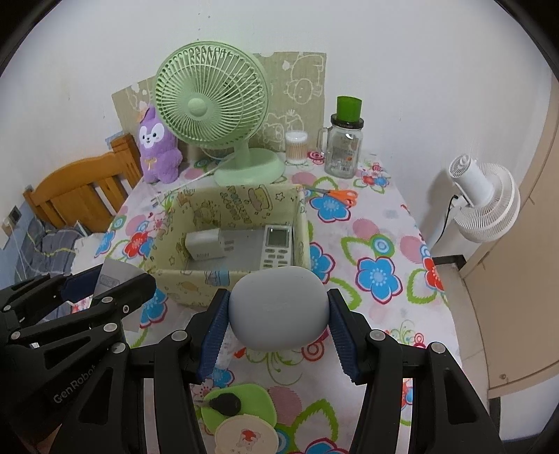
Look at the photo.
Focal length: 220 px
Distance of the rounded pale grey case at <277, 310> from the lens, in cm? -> 10.6
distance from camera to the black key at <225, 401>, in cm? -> 19.8
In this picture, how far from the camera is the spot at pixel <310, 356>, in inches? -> 9.7
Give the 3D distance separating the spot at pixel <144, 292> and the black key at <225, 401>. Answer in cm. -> 18.1
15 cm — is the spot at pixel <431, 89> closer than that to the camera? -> Nope.
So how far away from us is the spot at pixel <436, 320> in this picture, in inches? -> 9.8
